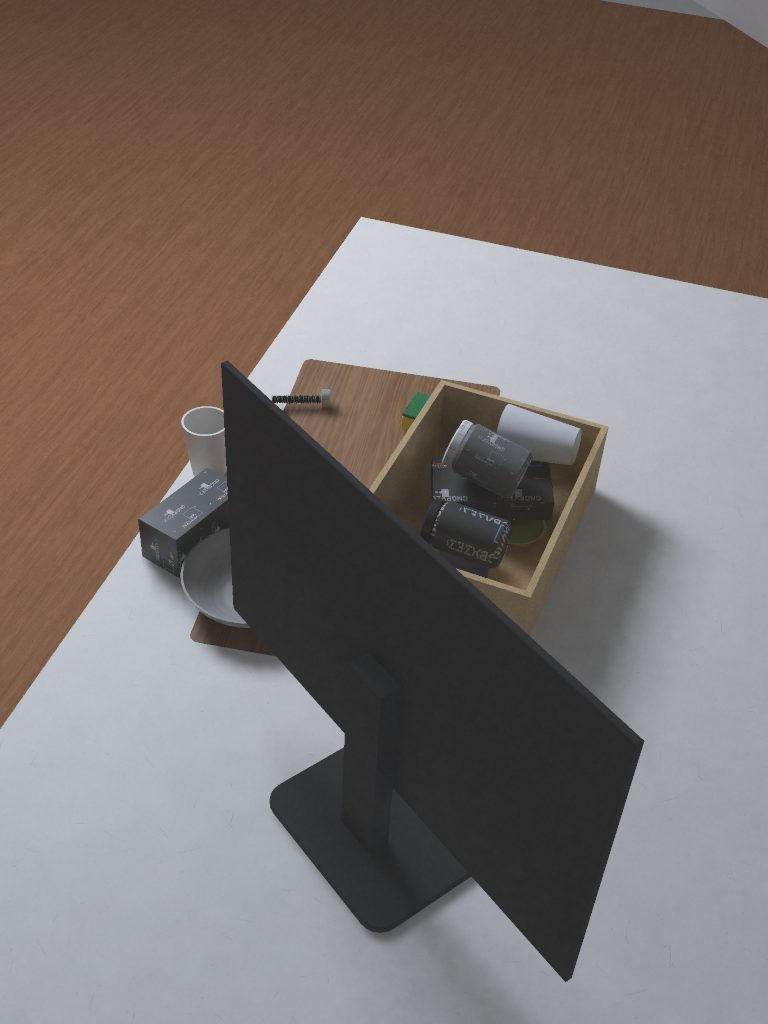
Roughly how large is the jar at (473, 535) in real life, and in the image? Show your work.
Physical size ≈ 11.4 cm
Edges: (425, 518), (506, 547)
Size in the image = sqrt((506 - 425)^2 + (547 - 518)^2) = 86 px
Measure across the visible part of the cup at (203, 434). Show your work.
Physical size ≈ 9.1 cm
Edges: (202, 407), (205, 468)
Size in the image = sqrt((205 - 202)^2 + (468 - 407)^2) = 61 px
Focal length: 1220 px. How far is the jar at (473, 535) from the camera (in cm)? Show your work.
Distance from the camera = focal length * physical size / size in the image = 1220 * 11.4 / 86 = 161.7 cm
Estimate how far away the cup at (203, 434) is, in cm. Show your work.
Distance from the camera = focal length * physical size / size in the image = 1220 * 9.1 / 61 = 182.0 cm
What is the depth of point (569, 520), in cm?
165.8
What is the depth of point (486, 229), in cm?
397.7
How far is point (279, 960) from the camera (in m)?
1.27
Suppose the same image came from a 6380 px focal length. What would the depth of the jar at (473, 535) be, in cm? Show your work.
Distance from the camera = focal length * physical size / size in the image = 6380 * 11.4 / 86 = 845.7 cm
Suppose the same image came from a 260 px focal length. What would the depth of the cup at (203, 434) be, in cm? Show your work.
Distance from the camera = focal length * physical size / size in the image = 260 * 9.1 / 61 = 38.8 cm
